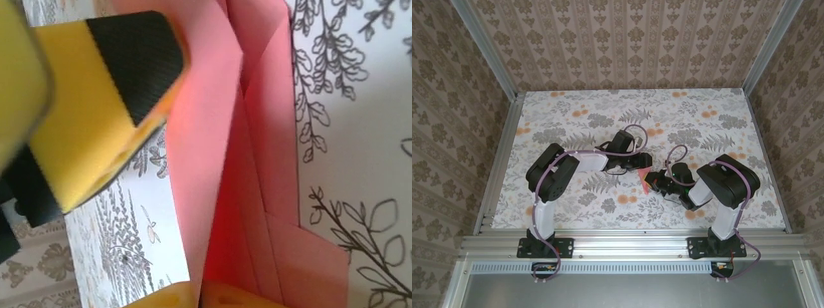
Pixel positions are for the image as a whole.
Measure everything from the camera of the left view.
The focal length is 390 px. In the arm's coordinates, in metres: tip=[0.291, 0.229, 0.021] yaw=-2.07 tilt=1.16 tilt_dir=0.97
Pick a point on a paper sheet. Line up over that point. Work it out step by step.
Paper sheet: pixel (216, 110)
Spot straight below the gripper: (241, 285)
Offset right in the image ≈ 0.000 m
Offset up in the image ≈ 0.046 m
Image right, in the arm's axes = (cos(yaw), sin(yaw)) = (cos(-2.07), sin(-2.07)) = (-0.479, -0.878)
Image up, in the arm's axes = (-sin(yaw), cos(yaw)) = (0.878, -0.479)
Move = offset right * image right + offset up * image up = 0.000 * (-0.479, -0.878) + 0.046 * (0.878, -0.479) = (0.040, -0.022) m
Target = tip + move = (0.291, 0.229) + (0.040, -0.022) = (0.331, 0.207) m
Length of the move = sqrt(0.040^2 + (-0.022)^2) = 0.046 m
Already lined up (within 0.02 m)? 0.046 >= 0.02, so no
